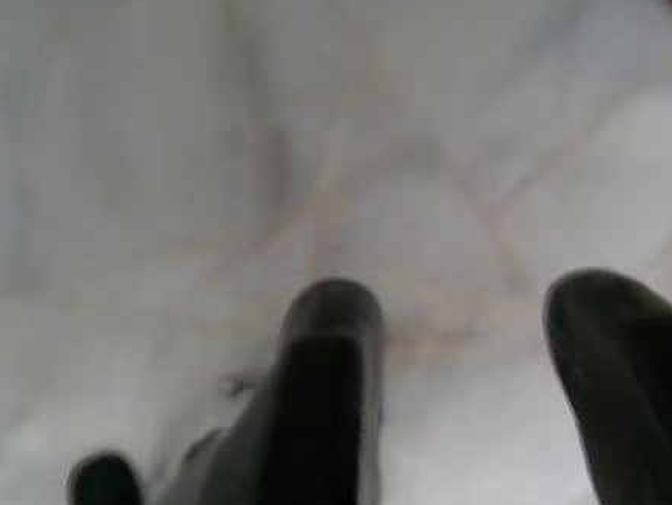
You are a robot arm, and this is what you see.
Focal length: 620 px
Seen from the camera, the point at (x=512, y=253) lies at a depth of 0.604 metres.
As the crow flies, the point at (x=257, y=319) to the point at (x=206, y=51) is 0.284 metres.
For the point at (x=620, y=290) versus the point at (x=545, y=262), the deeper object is the point at (x=545, y=262).
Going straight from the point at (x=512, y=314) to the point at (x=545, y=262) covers 0.062 metres.
